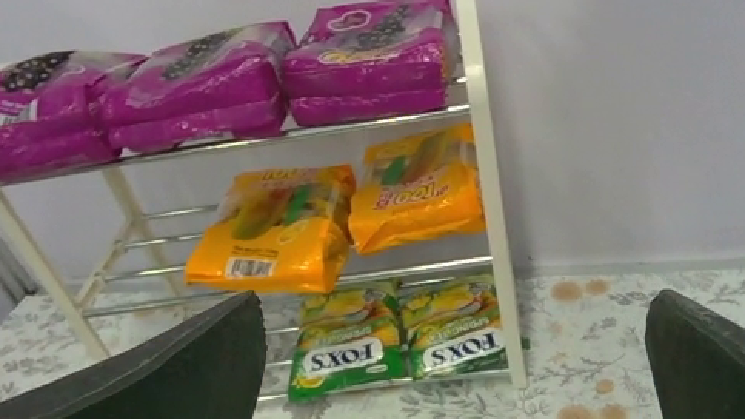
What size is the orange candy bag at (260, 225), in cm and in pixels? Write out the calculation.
Physical size ≈ 13.3 cm
Edges: (214, 223), (346, 230)
Size in pixels = √((346 - 214)² + (230 - 223)²) = 132 px
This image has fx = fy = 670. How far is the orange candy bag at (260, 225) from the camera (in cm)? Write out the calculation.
Distance = focal length × physical size / size in pixels = 670 × 13.3 / 132 = 67.5 cm
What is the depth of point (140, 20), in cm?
77.9
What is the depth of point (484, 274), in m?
0.840
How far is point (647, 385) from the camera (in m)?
0.727
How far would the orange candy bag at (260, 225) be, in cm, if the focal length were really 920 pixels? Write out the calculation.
Distance = focal length × physical size / size in pixels = 920 × 13.3 / 132 = 92.7 cm
